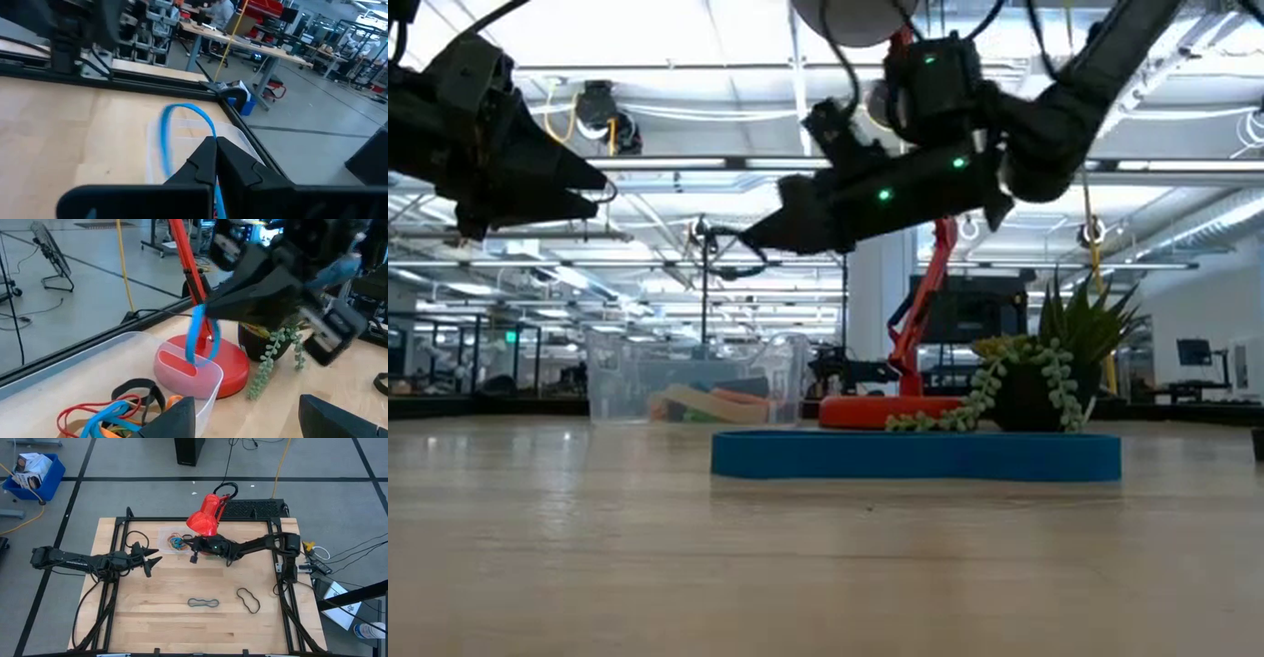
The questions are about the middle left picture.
up or down in the cam view to aim at the bin at (3, 411) down
How far apart sideways are the gripper tips and the bin at (3, 411), and in what direction (inches)? Just the number. Count right as positive. -10.2
In the direction the gripper is pointing, how far off is the bin at (3, 411) (inches)? Just the number. 6.5
